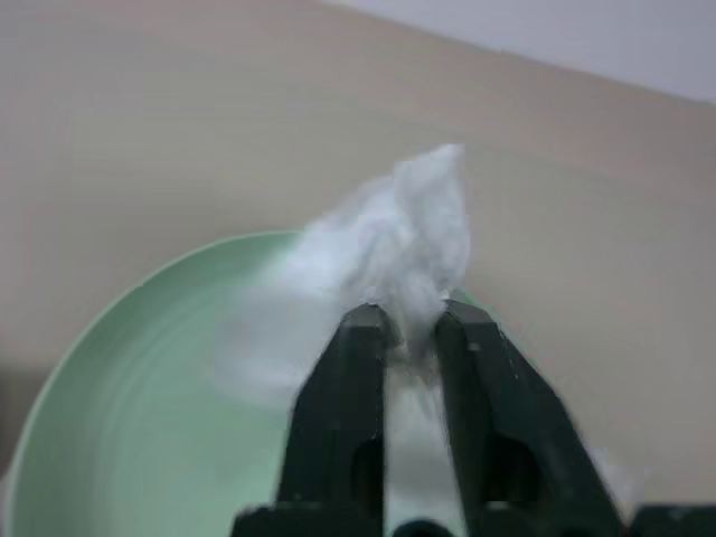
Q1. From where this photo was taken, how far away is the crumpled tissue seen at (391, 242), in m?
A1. Approx. 0.103 meters.

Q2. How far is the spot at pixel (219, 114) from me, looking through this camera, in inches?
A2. Approx. 11.5 inches.

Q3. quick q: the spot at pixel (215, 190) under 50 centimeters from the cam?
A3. Yes.

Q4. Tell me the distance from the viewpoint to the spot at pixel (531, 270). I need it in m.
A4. Approx. 0.258 meters.

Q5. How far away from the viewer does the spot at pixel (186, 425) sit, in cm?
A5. Approx. 17.1 centimeters.

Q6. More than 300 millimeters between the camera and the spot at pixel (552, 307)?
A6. No.

